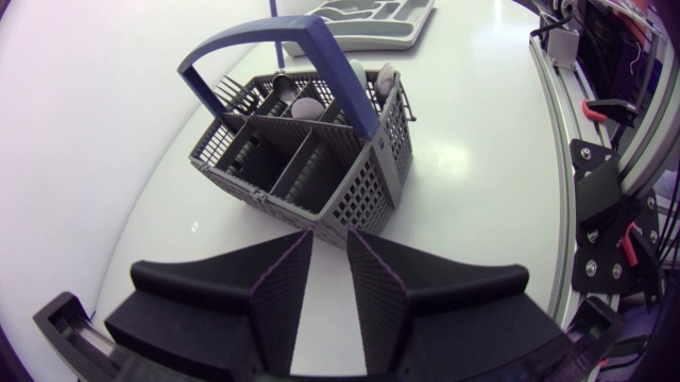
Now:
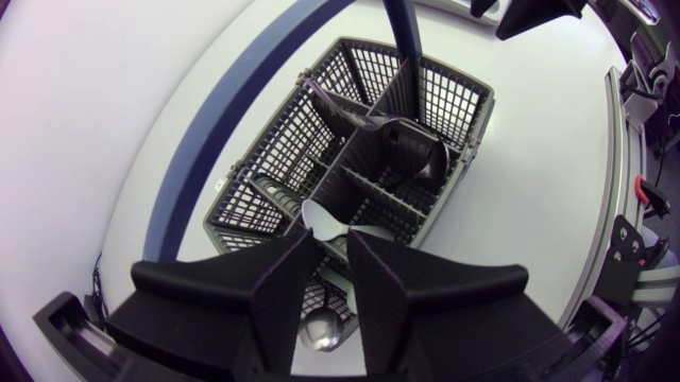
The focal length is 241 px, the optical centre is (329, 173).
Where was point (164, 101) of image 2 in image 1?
[150, 171]
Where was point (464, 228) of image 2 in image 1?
[403, 211]
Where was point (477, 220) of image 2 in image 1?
[415, 200]
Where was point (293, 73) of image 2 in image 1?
hidden
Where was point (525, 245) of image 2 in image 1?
[476, 209]
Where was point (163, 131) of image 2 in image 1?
[149, 195]
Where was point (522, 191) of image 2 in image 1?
[456, 164]
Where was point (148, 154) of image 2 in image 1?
[137, 217]
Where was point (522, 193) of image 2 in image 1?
[456, 165]
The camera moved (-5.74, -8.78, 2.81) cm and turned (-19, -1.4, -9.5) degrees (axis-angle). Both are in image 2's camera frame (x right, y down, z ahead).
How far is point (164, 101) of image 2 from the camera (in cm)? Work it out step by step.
In image 1: (150, 171)
Lens distortion: too large to triangulate
Estimated depth ≈ 52.3 cm
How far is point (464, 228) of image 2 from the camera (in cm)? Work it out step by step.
In image 1: (403, 211)
Lens distortion: too large to triangulate
Estimated depth ≈ 22.2 cm
